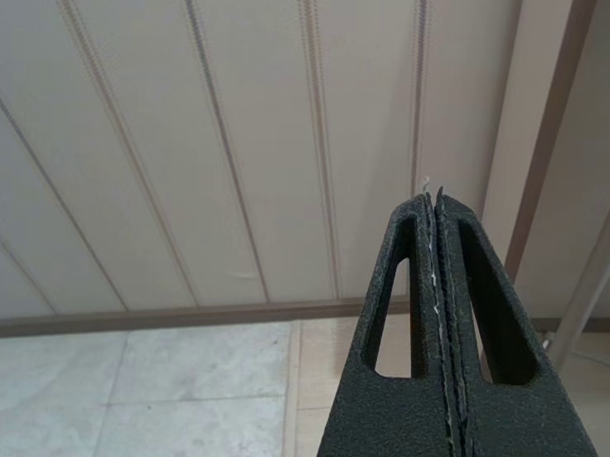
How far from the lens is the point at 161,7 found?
55.1cm

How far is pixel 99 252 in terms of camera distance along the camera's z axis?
31.55 inches

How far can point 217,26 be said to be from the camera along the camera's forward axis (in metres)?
0.561

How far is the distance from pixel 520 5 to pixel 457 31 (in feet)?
0.223

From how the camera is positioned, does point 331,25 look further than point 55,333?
No

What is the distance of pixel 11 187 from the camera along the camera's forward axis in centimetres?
72.1

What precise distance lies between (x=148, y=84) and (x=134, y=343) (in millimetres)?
450

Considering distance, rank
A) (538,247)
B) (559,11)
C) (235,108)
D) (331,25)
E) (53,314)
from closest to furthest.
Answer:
(559,11) < (331,25) < (235,108) < (538,247) < (53,314)

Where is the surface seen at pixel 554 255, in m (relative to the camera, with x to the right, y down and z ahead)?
(0.354, 0.039, 0.723)

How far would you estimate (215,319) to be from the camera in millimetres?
897

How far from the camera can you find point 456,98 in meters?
0.604

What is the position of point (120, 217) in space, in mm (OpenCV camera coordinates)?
(-240, -14, 751)

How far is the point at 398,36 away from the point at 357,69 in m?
0.056

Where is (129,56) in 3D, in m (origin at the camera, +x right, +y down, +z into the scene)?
(-0.179, -0.178, 0.589)

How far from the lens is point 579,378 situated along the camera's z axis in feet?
2.555

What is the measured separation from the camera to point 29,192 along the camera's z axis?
2.382ft

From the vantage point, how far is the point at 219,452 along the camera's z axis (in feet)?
2.486

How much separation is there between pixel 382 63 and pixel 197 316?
518mm

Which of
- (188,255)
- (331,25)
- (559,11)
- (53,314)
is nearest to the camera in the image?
(559,11)

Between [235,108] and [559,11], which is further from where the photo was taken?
[235,108]

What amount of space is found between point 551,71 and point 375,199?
0.326 metres

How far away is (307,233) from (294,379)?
0.751 ft

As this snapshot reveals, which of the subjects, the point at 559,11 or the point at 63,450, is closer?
the point at 559,11
